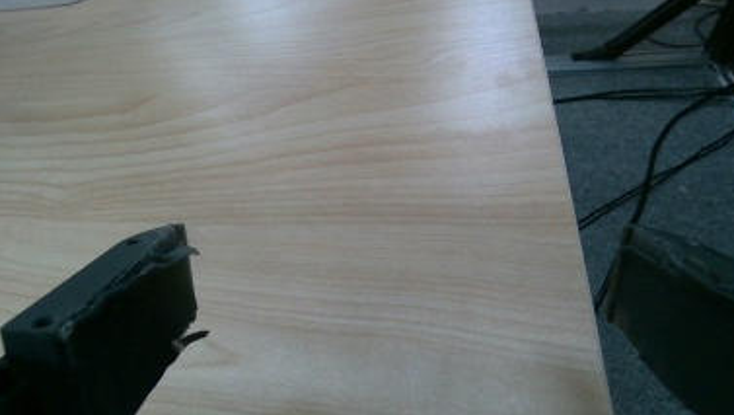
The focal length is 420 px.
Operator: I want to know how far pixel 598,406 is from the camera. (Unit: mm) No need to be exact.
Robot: roughly 101 millimeters
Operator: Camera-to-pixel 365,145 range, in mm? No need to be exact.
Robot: roughly 176 millimeters
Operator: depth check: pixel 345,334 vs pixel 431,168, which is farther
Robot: pixel 431,168
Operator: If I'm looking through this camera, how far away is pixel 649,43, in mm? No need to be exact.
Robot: roughly 1307 millimeters
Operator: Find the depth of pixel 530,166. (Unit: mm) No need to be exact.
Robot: roughly 154 millimeters
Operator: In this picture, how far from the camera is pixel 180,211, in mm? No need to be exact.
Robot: roughly 167 millimeters
